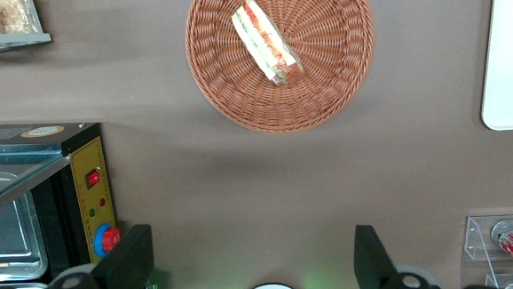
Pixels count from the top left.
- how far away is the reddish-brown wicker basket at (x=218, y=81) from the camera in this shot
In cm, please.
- About 58.1 cm.
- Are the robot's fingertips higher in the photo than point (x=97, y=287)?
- Yes.
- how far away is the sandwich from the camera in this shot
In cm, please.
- About 49.3 cm.
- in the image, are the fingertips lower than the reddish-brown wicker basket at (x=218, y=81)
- Yes.
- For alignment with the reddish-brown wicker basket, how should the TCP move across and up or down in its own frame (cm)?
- Roughly 9.2 cm to the left and 4.7 cm up.
